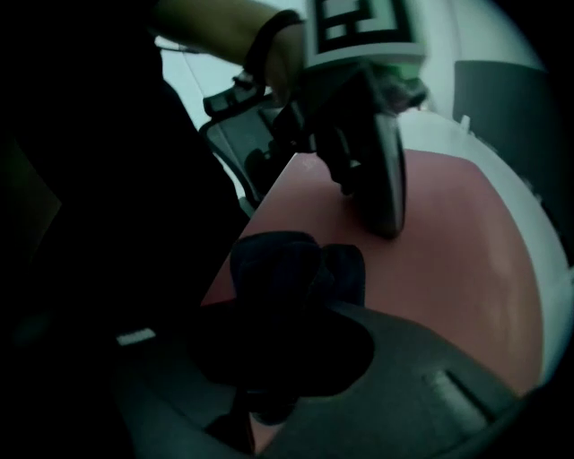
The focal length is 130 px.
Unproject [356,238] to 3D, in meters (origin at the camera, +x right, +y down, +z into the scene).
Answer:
(0.071, 0.011, 0.129)

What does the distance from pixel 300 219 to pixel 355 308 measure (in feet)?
0.37

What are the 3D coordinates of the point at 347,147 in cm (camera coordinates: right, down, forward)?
(4.8, -6.3, 9.2)

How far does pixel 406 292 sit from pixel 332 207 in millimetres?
116

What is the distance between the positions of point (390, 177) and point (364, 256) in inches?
2.87

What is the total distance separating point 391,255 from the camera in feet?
0.35

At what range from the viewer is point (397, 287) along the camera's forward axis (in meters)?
0.09

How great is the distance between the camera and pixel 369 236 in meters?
0.12

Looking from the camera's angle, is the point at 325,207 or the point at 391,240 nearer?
the point at 391,240

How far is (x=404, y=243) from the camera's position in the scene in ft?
0.35

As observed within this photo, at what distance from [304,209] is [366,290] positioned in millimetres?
113

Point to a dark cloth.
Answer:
(300, 264)

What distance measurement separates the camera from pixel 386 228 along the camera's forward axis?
109 mm

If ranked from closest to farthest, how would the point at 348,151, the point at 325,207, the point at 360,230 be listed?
1. the point at 348,151
2. the point at 360,230
3. the point at 325,207

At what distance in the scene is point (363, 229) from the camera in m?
0.13

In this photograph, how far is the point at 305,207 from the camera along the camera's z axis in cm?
17.0

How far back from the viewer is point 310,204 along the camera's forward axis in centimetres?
17.0
